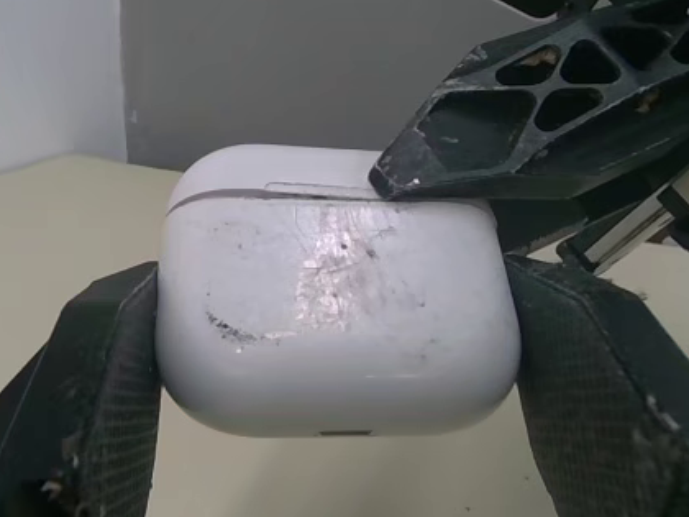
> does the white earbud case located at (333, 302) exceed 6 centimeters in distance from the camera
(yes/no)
yes
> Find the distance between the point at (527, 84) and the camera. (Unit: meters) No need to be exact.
0.10 meters
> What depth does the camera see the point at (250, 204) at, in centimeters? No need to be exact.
9 centimeters
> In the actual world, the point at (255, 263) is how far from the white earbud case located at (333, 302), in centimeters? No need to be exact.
1 centimeter
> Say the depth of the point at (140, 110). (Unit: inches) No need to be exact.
33 inches
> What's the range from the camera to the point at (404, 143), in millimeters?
96 millimeters
